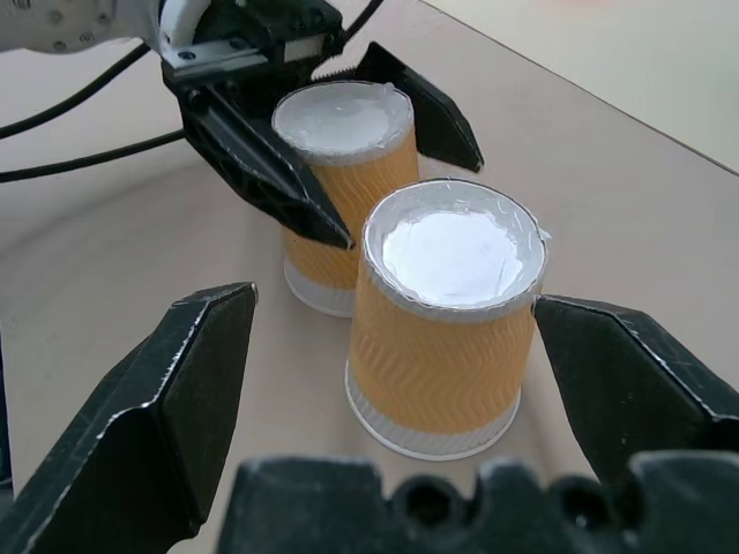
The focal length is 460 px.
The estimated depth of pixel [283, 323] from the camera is 220 millimetres.
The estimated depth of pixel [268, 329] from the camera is 218 millimetres.
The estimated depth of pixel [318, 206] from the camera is 154 millimetres.
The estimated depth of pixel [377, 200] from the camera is 173 millimetres.
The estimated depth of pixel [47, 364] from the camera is 211 millimetres.
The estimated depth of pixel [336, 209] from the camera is 160 millimetres.
